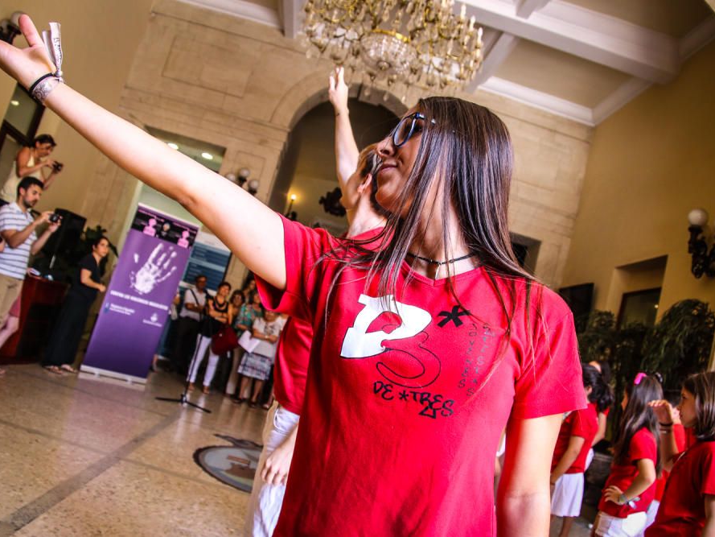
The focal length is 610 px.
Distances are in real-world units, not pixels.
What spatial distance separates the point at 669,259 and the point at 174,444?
20.5ft

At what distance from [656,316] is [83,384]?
22.2 feet

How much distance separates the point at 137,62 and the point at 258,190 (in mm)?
3130

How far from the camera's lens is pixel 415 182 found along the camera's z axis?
108 centimetres

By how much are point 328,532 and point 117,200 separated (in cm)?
1043

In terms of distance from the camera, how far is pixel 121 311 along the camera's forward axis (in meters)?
7.15

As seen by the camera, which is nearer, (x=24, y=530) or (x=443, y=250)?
(x=443, y=250)

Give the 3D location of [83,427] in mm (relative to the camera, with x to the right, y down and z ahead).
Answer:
(-1916, 1107, 4282)

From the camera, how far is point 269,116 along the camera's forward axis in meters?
10.8

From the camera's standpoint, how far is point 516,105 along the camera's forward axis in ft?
36.9

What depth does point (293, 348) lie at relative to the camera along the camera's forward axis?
1.94 m

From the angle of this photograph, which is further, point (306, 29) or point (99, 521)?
point (306, 29)

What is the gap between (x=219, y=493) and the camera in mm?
3754

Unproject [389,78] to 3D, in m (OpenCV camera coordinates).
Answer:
(0.36, -2.13, 6.86)

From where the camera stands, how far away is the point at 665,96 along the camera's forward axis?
8.97m

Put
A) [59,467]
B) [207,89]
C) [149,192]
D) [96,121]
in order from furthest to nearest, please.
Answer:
[149,192]
[207,89]
[59,467]
[96,121]

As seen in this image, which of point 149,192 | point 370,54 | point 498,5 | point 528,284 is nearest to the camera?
point 528,284

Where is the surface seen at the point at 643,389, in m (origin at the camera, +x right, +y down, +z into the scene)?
(1.65, 0.70, 3.52)

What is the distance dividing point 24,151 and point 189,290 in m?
4.07

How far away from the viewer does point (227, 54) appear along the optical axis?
35.6 ft

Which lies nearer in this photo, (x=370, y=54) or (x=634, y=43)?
(x=370, y=54)

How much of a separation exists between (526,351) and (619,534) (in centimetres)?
283

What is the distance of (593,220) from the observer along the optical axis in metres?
10.3
